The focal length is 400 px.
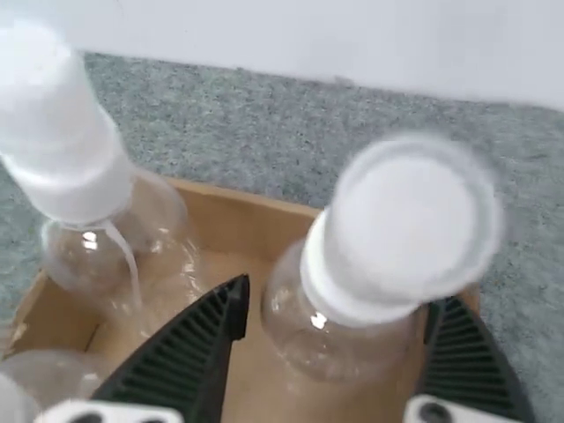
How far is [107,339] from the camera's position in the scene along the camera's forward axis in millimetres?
191

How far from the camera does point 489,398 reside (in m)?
0.081

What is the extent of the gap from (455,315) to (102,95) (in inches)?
10.69

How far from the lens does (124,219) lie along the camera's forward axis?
0.109 metres

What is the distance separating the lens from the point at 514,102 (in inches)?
11.06

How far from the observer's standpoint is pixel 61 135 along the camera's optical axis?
0.077 metres

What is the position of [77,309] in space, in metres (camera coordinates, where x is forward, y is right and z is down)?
(0.174, -0.093, 0.043)

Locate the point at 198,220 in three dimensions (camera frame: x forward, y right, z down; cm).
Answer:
(19.1, -4.4, 0.4)

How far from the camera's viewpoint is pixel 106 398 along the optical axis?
0.077 meters

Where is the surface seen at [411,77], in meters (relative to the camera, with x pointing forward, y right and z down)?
(0.274, 0.083, -0.093)

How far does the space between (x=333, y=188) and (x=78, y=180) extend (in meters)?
0.176

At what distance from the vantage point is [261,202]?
6.64 inches

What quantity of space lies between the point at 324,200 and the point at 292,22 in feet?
0.380

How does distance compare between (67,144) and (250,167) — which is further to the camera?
(250,167)

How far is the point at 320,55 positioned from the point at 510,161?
14.6cm

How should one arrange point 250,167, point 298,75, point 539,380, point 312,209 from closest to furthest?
point 312,209
point 539,380
point 250,167
point 298,75

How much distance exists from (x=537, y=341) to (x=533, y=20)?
18.0cm

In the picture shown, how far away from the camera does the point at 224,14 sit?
0.255 meters

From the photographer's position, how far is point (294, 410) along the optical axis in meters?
0.180

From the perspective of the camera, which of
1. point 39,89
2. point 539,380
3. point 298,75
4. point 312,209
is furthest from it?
point 298,75

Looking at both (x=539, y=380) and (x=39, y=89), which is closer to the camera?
(x=39, y=89)

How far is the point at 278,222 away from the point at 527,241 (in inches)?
6.11

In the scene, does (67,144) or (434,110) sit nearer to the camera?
(67,144)
